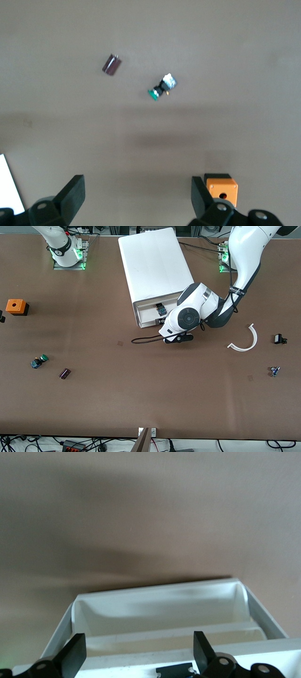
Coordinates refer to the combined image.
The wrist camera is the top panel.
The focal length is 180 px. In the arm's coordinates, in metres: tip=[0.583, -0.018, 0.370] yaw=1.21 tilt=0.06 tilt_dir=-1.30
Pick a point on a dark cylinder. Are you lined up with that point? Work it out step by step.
Dark cylinder: pixel (111, 64)
Where the gripper would land: (153, 114)
Offset right in the image ~ -0.109 m
Offset up in the image ~ 0.142 m
Image right, in the arm's axes = (cos(yaw), sin(yaw)) = (cos(1.21), sin(1.21)) = (0.353, 0.936)
Image up, in the arm's axes = (-sin(yaw), cos(yaw)) = (-0.936, 0.353)
Move = offset right * image right + offset up * image up = -0.109 * (0.353, 0.936) + 0.142 * (-0.936, 0.353) = (-0.171, -0.052) m
New position = tip + move = (0.583, -0.018) + (-0.171, -0.052) = (0.412, -0.070) m
Distance to move = sqrt((-0.171)**2 + (-0.052)**2) = 0.179 m
Lined up (within 0.02 m)? 0.179 >= 0.02, so no
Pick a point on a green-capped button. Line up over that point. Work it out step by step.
Green-capped button: pixel (162, 86)
Where the gripper would land: (153, 114)
Offset right in the image ~ 0.028 m
Offset up in the image ~ 0.080 m
Image right, in the arm's axes = (cos(yaw), sin(yaw)) = (cos(1.21), sin(1.21)) = (0.353, 0.936)
Image up, in the arm's axes = (-sin(yaw), cos(yaw)) = (-0.936, 0.353)
Move = offset right * image right + offset up * image up = 0.028 * (0.353, 0.936) + 0.080 * (-0.936, 0.353) = (-0.065, 0.054) m
New position = tip + move = (0.583, -0.018) + (-0.065, 0.054) = (0.518, 0.036) m
Distance to move = sqrt((-0.065)**2 + 0.054**2) = 0.085 m
Lined up before moving (within 0.02 m)? 0.085 >= 0.02, so no
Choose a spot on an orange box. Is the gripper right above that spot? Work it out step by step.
Orange box: pixel (222, 189)
Where the gripper would land: (153, 114)
Offset right in the image ~ 0.191 m
Offset up in the image ~ -0.200 m
Image right, in the arm's axes = (cos(yaw), sin(yaw)) = (cos(1.21), sin(1.21)) = (0.353, 0.936)
Image up, in the arm's axes = (-sin(yaw), cos(yaw)) = (-0.936, 0.353)
Move = offset right * image right + offset up * image up = 0.191 * (0.353, 0.936) + (-0.200) * (-0.936, 0.353) = (0.255, 0.108) m
New position = tip + move = (0.583, -0.018) + (0.255, 0.108) = (0.838, 0.090) m
Distance to move = sqrt(0.255**2 + 0.108**2) = 0.277 m
Lined up (within 0.02 m)? 0.277 >= 0.02, so no
